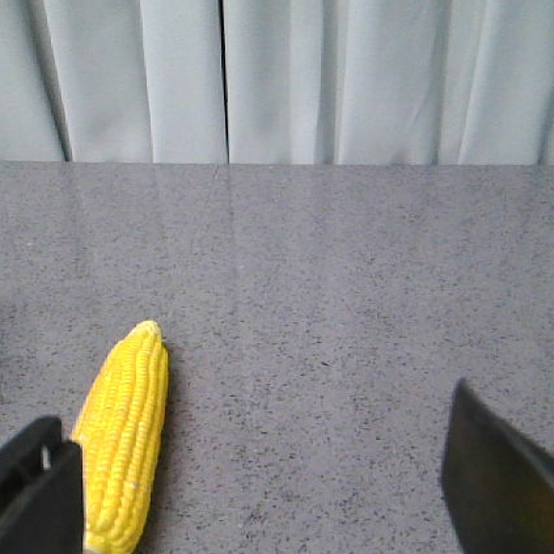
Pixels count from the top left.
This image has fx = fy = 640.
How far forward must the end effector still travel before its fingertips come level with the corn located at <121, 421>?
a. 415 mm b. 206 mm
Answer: b
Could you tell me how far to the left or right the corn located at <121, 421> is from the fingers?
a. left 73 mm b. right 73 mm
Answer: a
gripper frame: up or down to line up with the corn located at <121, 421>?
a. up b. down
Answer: b
